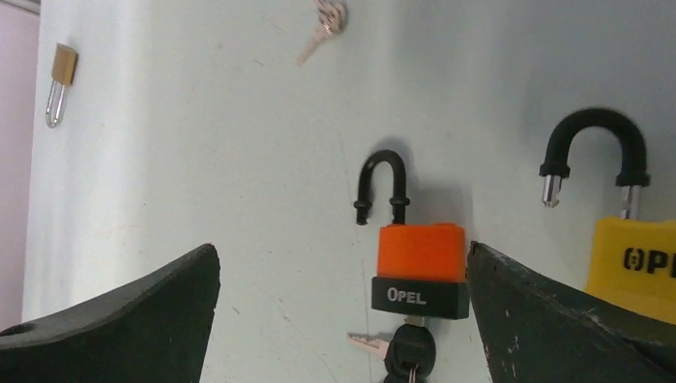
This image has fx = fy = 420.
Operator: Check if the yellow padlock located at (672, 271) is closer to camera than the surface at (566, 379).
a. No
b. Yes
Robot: a.
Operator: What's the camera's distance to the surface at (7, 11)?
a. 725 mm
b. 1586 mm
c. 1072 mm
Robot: a.
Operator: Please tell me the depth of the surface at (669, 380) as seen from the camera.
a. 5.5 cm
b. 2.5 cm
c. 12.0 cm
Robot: a.
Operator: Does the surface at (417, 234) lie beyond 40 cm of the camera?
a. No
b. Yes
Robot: a.
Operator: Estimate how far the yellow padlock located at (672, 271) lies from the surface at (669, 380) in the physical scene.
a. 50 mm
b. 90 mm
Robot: b.
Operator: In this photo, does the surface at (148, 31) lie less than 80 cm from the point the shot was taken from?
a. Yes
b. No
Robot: a.
